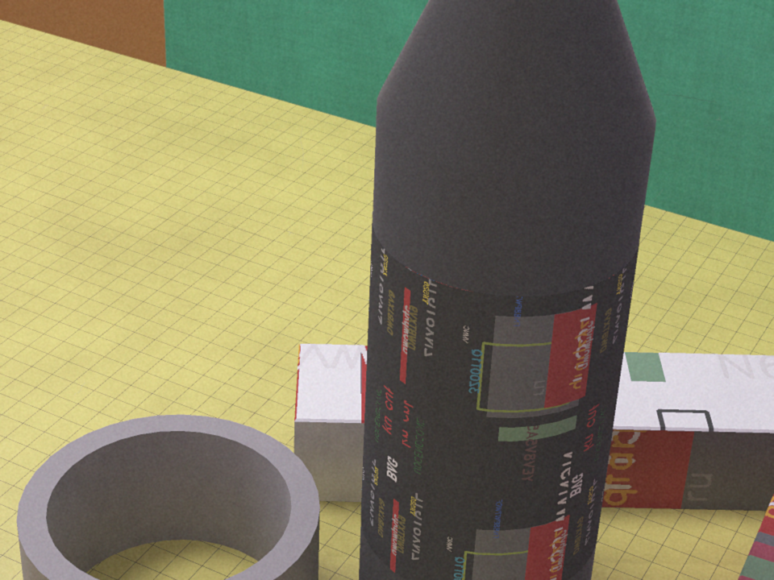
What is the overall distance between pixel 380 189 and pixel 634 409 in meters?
0.18

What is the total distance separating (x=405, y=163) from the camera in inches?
16.92

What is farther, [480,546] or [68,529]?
[68,529]

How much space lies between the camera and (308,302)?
699mm

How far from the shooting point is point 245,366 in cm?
65.9

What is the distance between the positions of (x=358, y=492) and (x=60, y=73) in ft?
1.24

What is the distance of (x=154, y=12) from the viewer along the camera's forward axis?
126.35 inches

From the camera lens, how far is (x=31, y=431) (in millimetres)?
619

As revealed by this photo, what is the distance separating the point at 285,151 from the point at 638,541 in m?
0.31

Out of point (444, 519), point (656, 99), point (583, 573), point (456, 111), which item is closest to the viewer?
point (456, 111)

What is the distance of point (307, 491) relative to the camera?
1.712 ft

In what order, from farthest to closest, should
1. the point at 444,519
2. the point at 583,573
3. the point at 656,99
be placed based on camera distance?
the point at 656,99 → the point at 583,573 → the point at 444,519

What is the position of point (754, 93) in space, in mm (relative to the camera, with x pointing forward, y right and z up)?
(979, 219, 117)

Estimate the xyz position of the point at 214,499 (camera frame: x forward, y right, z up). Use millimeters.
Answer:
(559, -59, -71)

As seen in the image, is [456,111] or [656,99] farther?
[656,99]

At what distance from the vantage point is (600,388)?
0.47 meters

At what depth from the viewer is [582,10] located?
1.350 ft

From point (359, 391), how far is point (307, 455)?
0.03 metres

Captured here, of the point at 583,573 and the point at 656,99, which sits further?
the point at 656,99

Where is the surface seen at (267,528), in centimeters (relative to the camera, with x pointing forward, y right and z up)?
(55.1, -4.0, -8.0)

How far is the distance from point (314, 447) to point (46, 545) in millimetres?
114

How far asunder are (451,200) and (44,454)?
24.7cm

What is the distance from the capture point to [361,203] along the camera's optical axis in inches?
30.36
